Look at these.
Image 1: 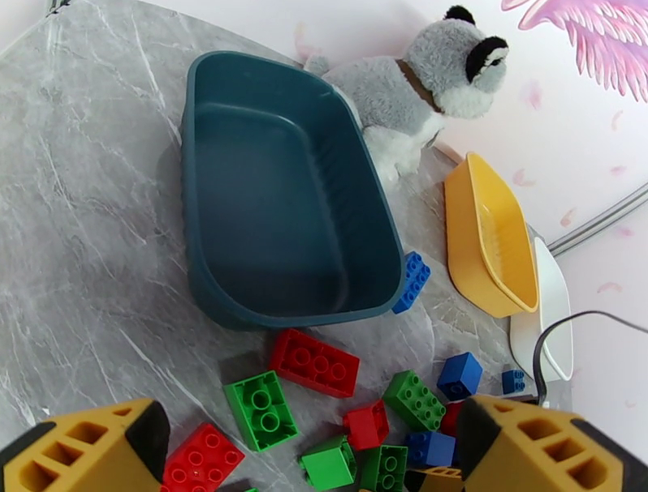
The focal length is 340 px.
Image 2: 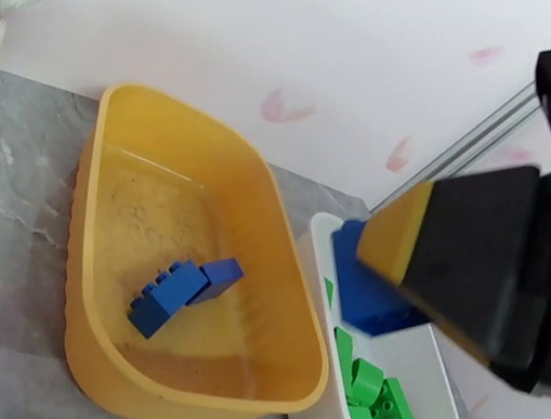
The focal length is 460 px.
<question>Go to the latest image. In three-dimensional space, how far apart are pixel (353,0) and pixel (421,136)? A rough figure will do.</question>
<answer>27 cm</answer>
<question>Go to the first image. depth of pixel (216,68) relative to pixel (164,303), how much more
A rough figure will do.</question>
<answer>6 cm</answer>
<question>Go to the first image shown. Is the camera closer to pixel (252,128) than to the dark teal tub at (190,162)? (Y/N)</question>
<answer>N</answer>
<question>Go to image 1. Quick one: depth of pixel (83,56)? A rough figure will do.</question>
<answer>24 cm</answer>
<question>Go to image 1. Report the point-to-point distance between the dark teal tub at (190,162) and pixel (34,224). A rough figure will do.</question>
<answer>13 cm</answer>
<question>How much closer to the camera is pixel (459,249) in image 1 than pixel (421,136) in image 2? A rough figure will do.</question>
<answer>22 cm</answer>
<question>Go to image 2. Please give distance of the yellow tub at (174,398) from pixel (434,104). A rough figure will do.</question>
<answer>51 cm</answer>
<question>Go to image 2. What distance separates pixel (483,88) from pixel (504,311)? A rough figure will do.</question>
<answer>54 cm</answer>
